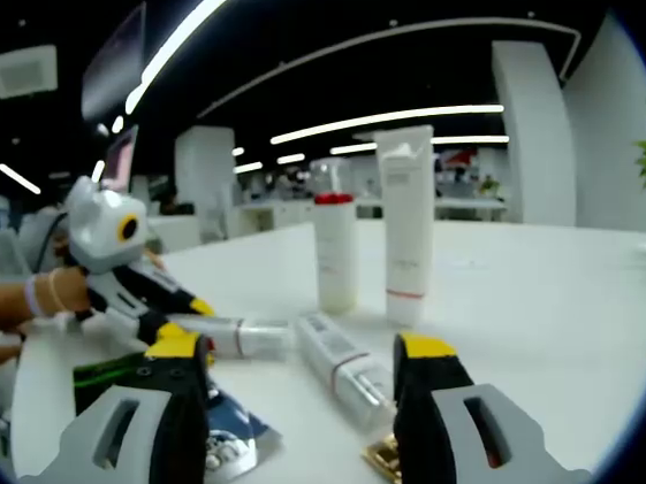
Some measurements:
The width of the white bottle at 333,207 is 4.2 centimetres.
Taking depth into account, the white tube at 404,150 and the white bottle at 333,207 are 8.9 centimetres apart.
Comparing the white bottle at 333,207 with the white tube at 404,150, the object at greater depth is the white bottle.
